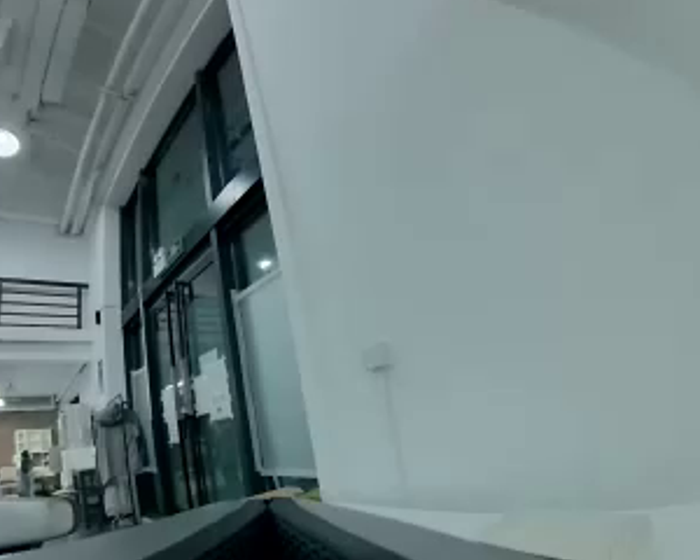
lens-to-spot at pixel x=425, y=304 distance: 1.1 meters.
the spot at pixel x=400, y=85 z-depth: 1.3 meters.
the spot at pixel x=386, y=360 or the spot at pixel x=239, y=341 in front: The spot at pixel x=386, y=360.
